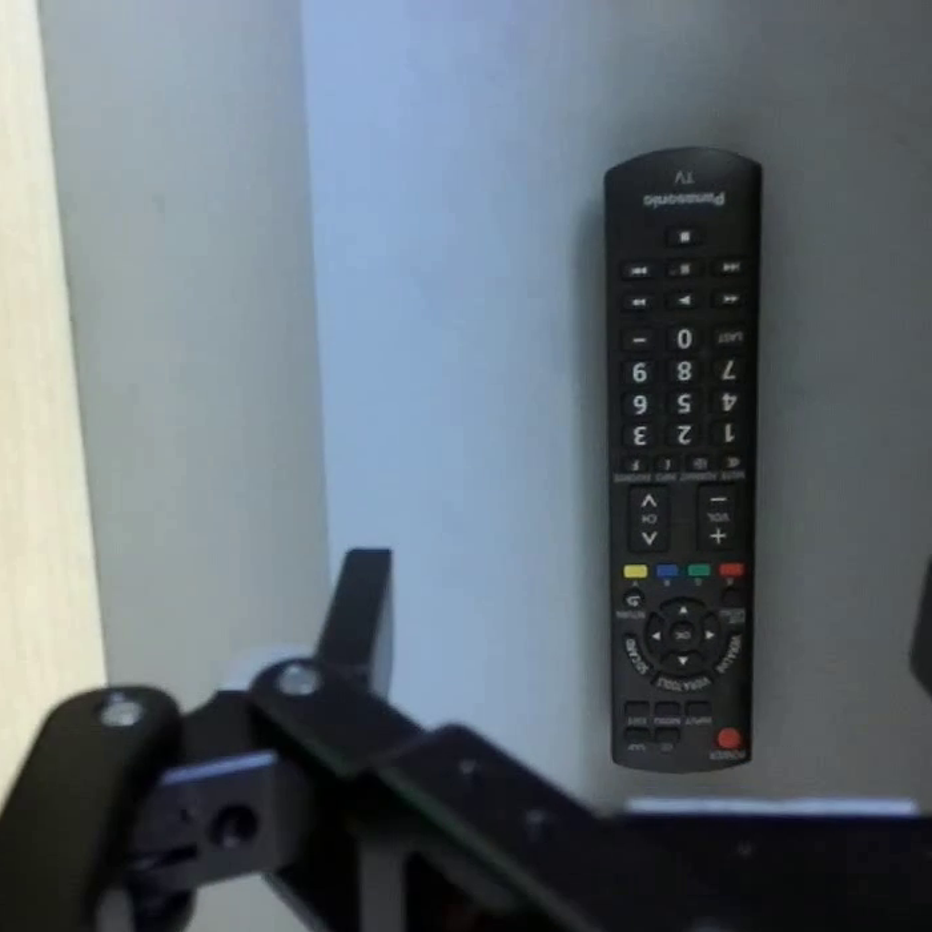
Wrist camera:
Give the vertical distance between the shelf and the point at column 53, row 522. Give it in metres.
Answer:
0.182 m.
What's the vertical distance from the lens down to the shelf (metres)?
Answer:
0.345 m.
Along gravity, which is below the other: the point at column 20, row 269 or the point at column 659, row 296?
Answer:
The point at column 659, row 296.
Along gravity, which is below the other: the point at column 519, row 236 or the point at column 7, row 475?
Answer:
The point at column 519, row 236.
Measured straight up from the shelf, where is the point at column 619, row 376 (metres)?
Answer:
0.015 m.
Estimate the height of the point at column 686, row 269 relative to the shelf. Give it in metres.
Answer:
0.017 m.
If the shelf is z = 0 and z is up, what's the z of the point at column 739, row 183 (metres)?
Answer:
0.017 m.
